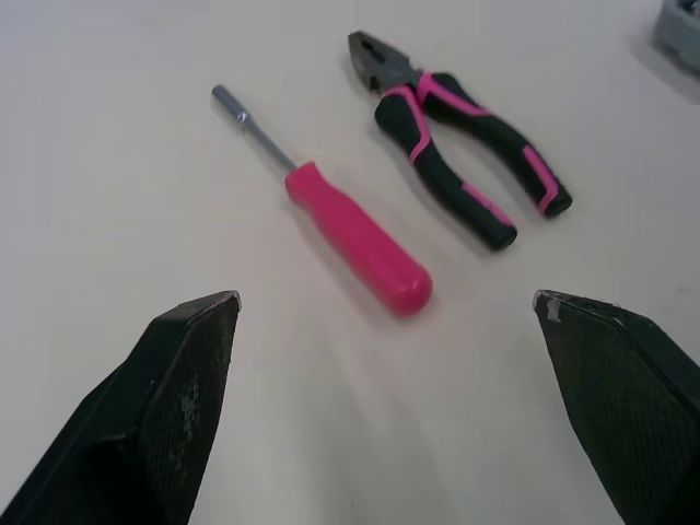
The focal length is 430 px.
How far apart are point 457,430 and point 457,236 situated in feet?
0.27

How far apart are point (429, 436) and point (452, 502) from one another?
2.2cm

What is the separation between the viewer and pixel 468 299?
180 mm

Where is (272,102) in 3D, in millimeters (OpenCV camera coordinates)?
(-45, -91, 240)

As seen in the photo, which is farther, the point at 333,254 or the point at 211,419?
the point at 333,254

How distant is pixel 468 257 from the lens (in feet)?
0.62

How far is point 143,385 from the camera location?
2.37 inches

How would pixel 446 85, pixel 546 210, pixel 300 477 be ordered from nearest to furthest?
pixel 300 477 < pixel 546 210 < pixel 446 85

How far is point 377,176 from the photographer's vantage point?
211 millimetres

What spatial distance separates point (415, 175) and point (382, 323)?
0.250 ft

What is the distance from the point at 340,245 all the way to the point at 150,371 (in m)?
0.12

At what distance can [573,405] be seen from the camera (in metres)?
0.09

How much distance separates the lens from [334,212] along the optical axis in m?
0.18

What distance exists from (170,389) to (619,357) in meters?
0.07

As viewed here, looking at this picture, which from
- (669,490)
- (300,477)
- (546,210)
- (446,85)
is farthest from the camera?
(446,85)

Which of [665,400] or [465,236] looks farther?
[465,236]

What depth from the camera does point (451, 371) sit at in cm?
16.7

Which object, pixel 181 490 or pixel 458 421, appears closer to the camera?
pixel 181 490

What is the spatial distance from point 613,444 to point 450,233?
129 mm

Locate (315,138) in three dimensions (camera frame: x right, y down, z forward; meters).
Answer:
(-0.020, -0.066, 0.225)

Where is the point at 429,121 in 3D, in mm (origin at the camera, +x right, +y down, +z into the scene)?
(39, -74, 221)

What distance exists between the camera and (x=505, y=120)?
22.2cm

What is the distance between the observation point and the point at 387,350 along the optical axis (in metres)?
0.17
